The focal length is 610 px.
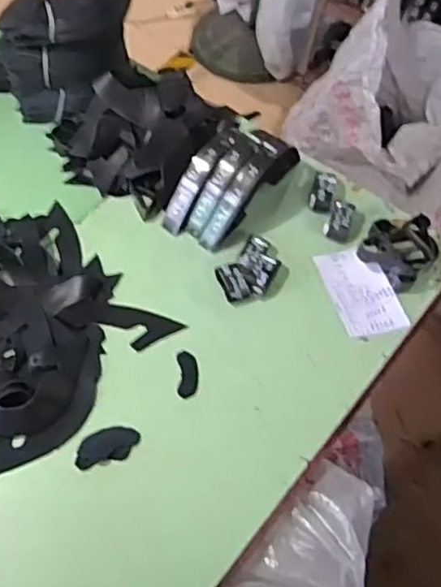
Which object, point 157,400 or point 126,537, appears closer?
point 126,537

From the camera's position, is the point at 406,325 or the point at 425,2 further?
the point at 425,2

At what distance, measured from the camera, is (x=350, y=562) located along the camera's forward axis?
2.663 feet

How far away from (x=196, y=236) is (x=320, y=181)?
23.2 cm

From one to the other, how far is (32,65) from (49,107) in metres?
0.084

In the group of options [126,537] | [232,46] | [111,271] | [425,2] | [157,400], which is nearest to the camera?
[126,537]

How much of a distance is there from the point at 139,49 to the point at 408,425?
5.901ft

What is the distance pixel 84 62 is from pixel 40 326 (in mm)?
505

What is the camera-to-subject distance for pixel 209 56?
233.5 cm

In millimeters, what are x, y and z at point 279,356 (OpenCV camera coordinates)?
(85, 95, 939)

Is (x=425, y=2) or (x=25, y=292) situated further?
(x=425, y=2)

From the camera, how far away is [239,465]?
2.726 feet

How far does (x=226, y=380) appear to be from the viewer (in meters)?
0.900

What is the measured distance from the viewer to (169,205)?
1036 millimetres

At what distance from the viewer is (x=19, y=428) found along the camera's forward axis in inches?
31.73

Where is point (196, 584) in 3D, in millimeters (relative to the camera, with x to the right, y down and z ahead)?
(-31, 357, 748)

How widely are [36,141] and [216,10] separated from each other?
67.58 inches

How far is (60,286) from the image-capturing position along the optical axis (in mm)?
921

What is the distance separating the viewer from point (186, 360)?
0.908 meters

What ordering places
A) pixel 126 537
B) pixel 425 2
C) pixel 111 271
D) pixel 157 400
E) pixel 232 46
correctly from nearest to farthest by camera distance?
pixel 126 537 < pixel 157 400 < pixel 111 271 < pixel 425 2 < pixel 232 46

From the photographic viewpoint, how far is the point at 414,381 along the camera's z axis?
1.764 m

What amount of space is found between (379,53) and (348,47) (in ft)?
0.515

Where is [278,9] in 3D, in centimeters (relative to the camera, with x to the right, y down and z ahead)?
(18.8, -98.3, 216.3)
